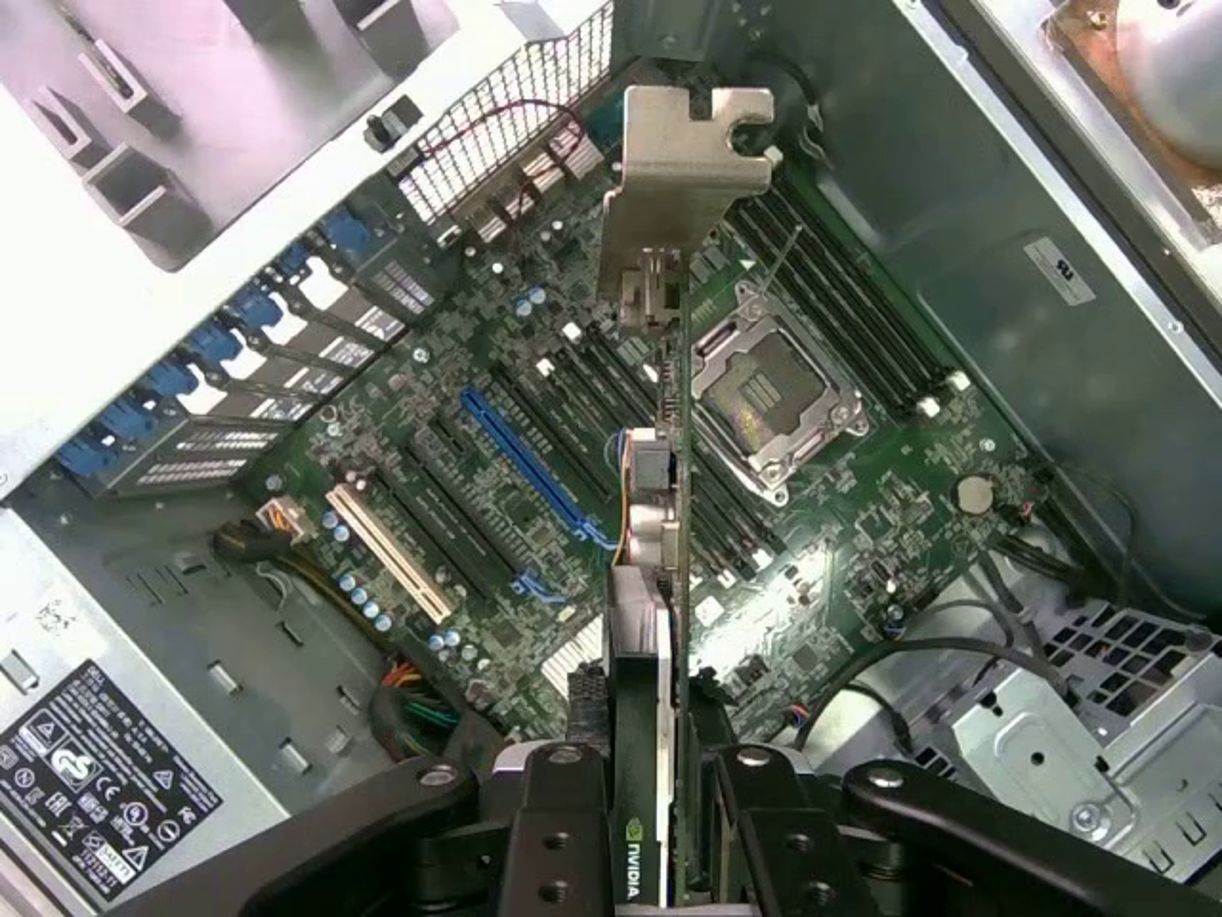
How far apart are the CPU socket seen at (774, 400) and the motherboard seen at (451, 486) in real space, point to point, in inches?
approximately 6.8 in
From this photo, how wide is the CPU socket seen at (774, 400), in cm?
approximately 7.7 cm
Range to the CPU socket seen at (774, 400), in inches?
approximately 15.3 in
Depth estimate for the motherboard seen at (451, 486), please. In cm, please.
approximately 38.7 cm
